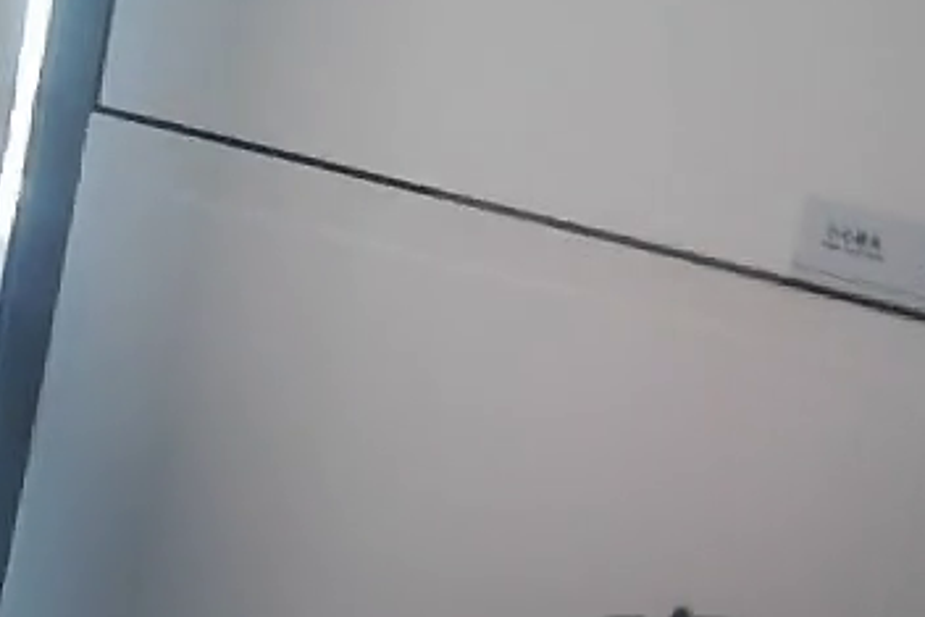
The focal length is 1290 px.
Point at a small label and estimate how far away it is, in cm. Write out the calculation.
Position in the image: (879, 250)
Opposite edges: (874, 300), (895, 219)
Size in pixels = √((895 − 874)² + (300 − 219)²) = 84 px
Physical size ≈ 7.4 cm
Depth = focal length × physical size ÷ size in pixels = 1290 × 7.4 ÷ 84 = 113.6 cm
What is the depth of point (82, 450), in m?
1.204
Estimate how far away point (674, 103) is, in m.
1.154
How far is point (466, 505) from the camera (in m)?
1.178
